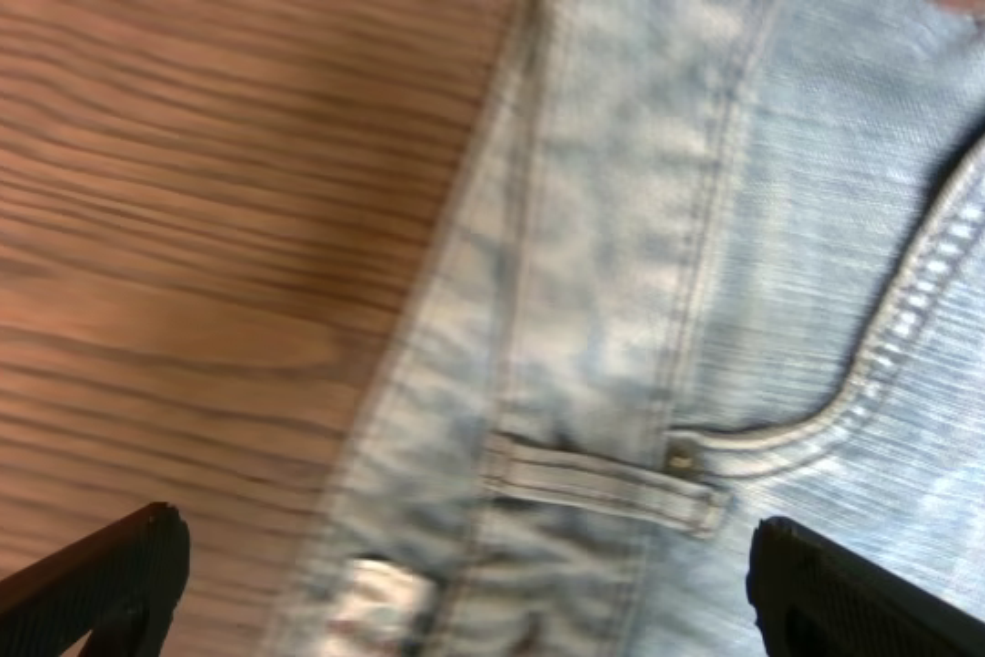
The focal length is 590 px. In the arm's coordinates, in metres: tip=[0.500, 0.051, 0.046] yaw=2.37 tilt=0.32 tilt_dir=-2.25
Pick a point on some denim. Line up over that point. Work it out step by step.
Denim: pixel (723, 340)
Spot straight below the gripper: (475, 441)
Offset right in the image ≈ 0.058 m
Offset up in the image ≈ 0.025 m
Image right, in the arm's axes = (cos(yaw), sin(yaw)) = (cos(2.37), sin(2.37)) = (-0.717, 0.697)
Image up, in the arm's axes = (-sin(yaw), cos(yaw)) = (-0.697, -0.717)
Move = offset right · image right + offset up · image up = 0.058 · (-0.717, 0.697) + 0.025 · (-0.697, -0.717) = (-0.059, 0.023) m
Goal = tip + move = (0.500, 0.051) + (-0.059, 0.023) = (0.441, 0.074) m
Length of the move = √((-0.059)² + 0.023²) = 0.063 m
Lined up to begin with (within 0.02 m)? 0.063 ≥ 0.02, so no
